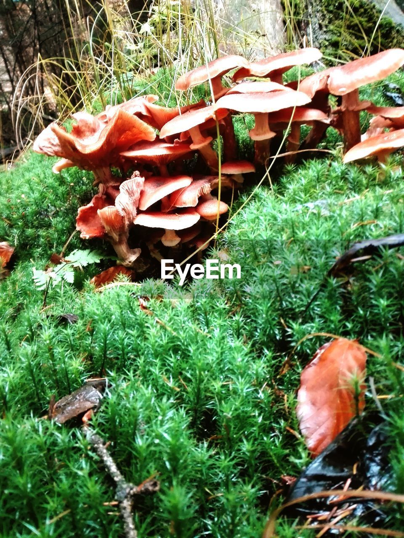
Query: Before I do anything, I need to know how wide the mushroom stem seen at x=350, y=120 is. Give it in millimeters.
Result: Around 12 mm across.
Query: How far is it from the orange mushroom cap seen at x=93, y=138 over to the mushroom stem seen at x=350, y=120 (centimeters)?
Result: That's roughly 19 cm.
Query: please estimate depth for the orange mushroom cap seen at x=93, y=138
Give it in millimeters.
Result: Depth: 363 mm.
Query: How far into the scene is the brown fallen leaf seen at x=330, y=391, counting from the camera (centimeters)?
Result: Maybe 22 cm.
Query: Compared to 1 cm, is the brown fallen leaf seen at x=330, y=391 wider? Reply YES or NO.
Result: YES.
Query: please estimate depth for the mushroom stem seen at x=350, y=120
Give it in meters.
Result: Maybe 0.35 m.
